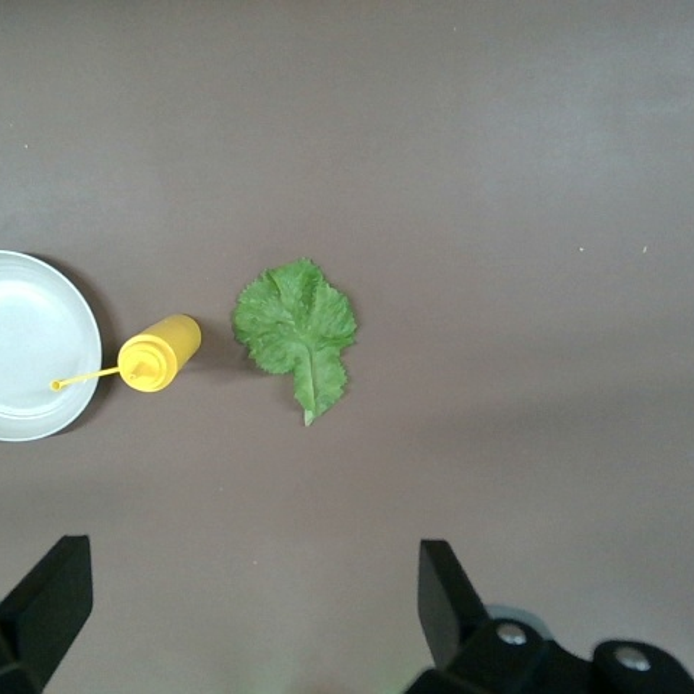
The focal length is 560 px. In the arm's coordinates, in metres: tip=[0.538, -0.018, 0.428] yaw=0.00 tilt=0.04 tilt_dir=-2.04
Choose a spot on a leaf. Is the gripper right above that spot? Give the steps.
Leaf: pixel (295, 324)
Spot straight below the gripper: (290, 346)
Gap right in the image ~ 0.005 m
Gap up in the image ~ 0.022 m
Image right, in the arm's axes = (cos(yaw), sin(yaw)) = (cos(0.00), sin(0.00)) = (1.000, 0.000)
Image up, in the arm's axes = (-sin(yaw), cos(yaw)) = (0.000, 1.000)
Move = gap right * image right + gap up * image up = 0.005 * (1.000, 0.000) + 0.022 * (0.000, 1.000) = (0.005, 0.022) m
Target = tip + move = (0.538, -0.018) + (0.005, 0.022) = (0.543, 0.004) m
Length of the move = sqrt(0.005**2 + 0.022**2) = 0.023 m
Lined up (within 0.02 m)? 0.023 >= 0.02, so no
